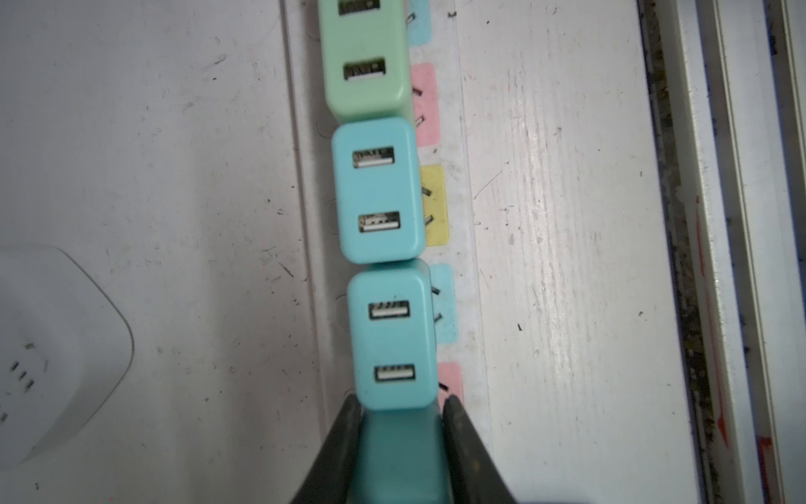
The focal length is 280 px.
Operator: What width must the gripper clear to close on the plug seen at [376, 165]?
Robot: 2.5cm
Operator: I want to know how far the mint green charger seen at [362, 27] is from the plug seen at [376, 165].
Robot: 3.8cm
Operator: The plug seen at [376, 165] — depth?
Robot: 8.5cm
